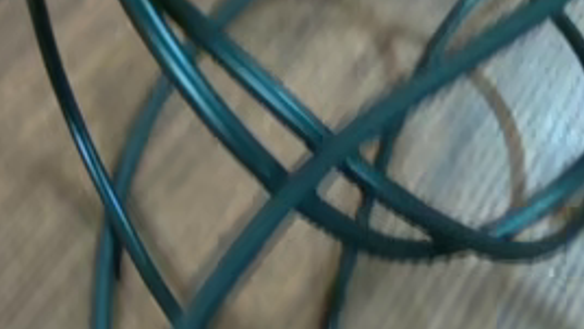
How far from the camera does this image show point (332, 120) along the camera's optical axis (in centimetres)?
17.0

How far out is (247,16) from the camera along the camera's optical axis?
18.2 centimetres

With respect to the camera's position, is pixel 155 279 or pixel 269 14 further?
pixel 269 14

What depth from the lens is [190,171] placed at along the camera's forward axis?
165 mm

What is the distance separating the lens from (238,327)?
0.150 meters

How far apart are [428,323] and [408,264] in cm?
1.4

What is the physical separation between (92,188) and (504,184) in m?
0.095

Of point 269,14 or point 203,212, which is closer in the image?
point 203,212

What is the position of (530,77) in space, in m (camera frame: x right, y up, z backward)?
(0.061, 0.022, -0.175)

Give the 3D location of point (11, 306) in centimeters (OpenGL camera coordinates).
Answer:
(-5.8, -3.0, -15.2)

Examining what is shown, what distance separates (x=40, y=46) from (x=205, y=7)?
4.1 cm

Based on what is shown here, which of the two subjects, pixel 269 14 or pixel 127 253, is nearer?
pixel 127 253

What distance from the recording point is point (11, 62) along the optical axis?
0.580 feet

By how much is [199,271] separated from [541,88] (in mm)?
95

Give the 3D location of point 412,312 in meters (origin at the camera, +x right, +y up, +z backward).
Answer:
(0.026, -0.032, -0.151)

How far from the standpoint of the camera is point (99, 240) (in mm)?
157

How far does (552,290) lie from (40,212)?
115 millimetres

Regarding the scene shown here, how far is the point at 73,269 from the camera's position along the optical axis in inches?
6.12

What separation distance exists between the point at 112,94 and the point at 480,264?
0.095m

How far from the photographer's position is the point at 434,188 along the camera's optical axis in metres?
0.163

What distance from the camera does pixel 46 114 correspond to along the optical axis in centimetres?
17.1
